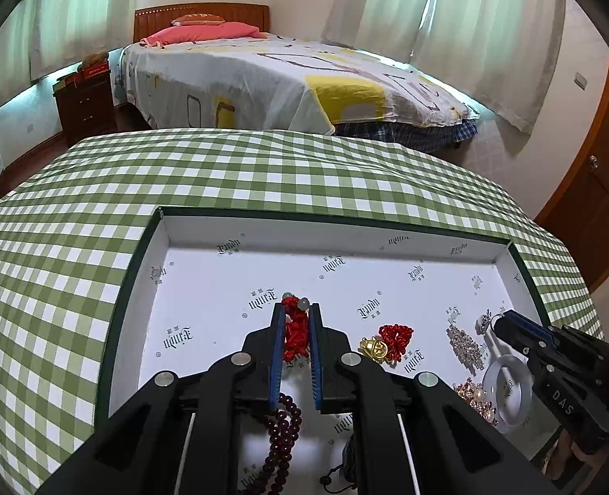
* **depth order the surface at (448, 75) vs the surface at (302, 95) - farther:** surface at (448, 75)
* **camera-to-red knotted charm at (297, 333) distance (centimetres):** 11.6
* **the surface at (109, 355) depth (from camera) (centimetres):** 8.3
